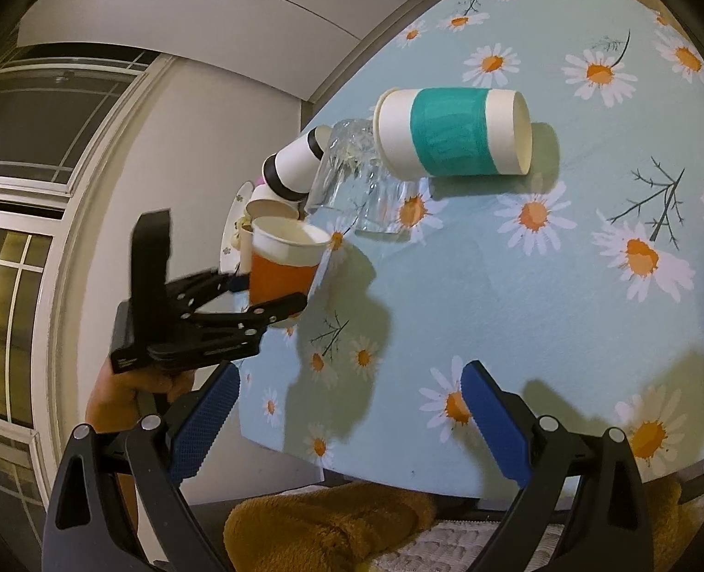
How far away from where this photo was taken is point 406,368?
21.1 cm

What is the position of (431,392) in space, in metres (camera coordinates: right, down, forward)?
(0.058, 0.077, 0.189)

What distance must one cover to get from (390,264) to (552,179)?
5.86 inches

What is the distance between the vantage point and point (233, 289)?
0.883 ft

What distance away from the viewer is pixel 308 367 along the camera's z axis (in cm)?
31.7

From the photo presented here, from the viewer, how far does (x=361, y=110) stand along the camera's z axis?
30.5cm

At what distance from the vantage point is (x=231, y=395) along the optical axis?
0.100 m

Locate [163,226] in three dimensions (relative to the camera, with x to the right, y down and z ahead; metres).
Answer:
(-0.119, -0.038, 0.147)

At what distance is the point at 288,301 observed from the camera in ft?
0.765

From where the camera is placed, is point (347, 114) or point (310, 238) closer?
point (310, 238)

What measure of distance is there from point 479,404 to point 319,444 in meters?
0.247

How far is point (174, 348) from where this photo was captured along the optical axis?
16.5 cm

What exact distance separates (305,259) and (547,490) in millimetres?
219

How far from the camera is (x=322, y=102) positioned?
1.346m

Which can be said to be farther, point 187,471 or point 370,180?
point 370,180

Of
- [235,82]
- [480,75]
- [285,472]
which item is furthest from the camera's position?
[235,82]

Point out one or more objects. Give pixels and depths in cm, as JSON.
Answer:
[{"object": "teal-banded cup", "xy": [452, 134], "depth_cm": 13.7}]

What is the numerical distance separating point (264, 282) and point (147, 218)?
0.113 metres
